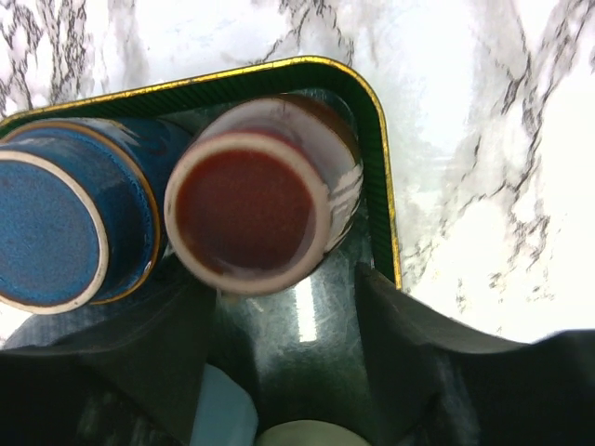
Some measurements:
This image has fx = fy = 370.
Estimate the camera's range to the dark blue mug at <46, 228>. Round it. Tell me briefly. -> Somewhere near 10 cm.
How far off is the spot at <82, 218> from whoever took this picture? Round it. Tell me briefly. -> The camera is 10 cm from the spot at <82, 218>.
Which is more close to camera, the brown mug at <247, 209> or the spot at <326, 268>? Tell me briefly. -> The brown mug at <247, 209> is closer to the camera.
Check which of the spot at <20, 293> and the spot at <474, 300> is farther from the camera. Tell me briefly. -> The spot at <474, 300> is farther.
Is the distance from the camera to the spot at <293, 253> smaller than the distance from the camera to the spot at <84, 88>? Return a boolean. -> true
